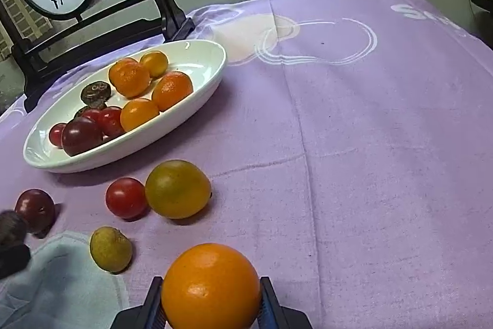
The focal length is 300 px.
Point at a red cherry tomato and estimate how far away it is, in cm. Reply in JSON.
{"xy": [125, 197], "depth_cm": 20.5}
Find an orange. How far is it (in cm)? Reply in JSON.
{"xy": [211, 285], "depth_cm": 9.6}
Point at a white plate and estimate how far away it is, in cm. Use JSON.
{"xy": [198, 58], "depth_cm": 34.2}
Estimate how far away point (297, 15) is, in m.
0.368
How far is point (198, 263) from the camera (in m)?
0.101
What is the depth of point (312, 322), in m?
0.131
